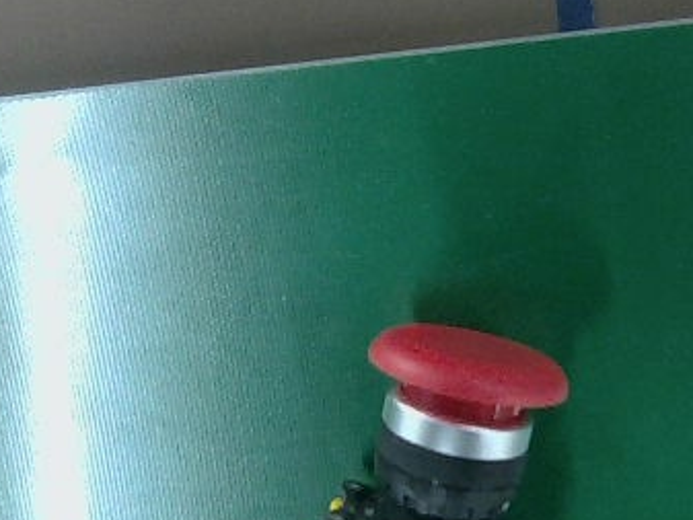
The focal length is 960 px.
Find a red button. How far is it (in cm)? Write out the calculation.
Position in the image: (469, 377)
Edges: (368, 354), (567, 398)
Apparent size = √((567 - 368)² + (398 - 354)²) = 204 px
Physical size ≈ 4.0 cm
Depth = focal length × physical size / apparent size = 960 × 4.0 / 204 = 18.8 cm
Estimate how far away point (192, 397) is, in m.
0.206
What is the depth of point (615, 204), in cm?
19.7
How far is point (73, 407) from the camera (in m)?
0.207
